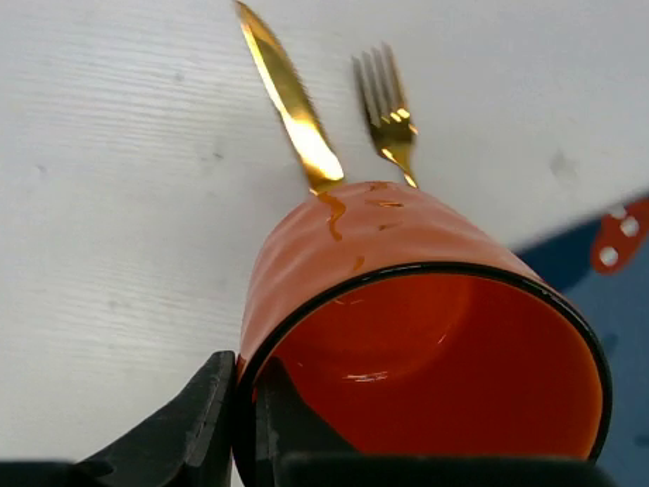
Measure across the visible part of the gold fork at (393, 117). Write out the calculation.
Actual span: about 2.2 cm
Edge pixels: (368, 125), (408, 113)
Span in the image = sqrt((408 - 368)^2 + (125 - 113)^2) = 42 px
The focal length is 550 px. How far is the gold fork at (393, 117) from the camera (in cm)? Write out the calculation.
Depth = focal length * actual span / span in the image = 550 * 2.2 / 42 = 28.8 cm
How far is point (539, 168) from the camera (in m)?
0.304
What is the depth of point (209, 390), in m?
0.114
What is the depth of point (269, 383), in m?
0.113
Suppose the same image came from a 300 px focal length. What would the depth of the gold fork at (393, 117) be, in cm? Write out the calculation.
Depth = focal length * actual span / span in the image = 300 * 2.2 / 42 = 15.7 cm
